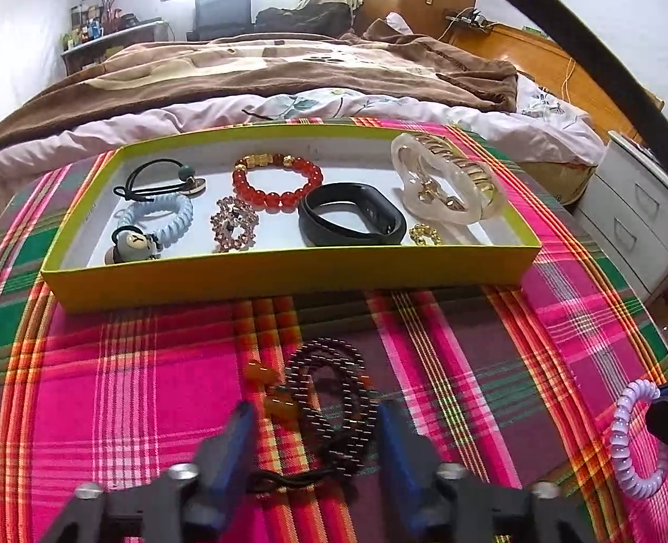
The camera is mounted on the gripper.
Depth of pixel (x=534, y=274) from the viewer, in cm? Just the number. 20.3
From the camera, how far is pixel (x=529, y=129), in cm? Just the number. 73.1
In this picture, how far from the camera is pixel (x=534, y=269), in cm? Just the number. 20.7
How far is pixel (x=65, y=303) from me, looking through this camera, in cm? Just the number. 13.3
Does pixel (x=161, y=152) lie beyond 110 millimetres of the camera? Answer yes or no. Yes.
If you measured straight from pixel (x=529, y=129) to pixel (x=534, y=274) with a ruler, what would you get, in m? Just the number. 0.773
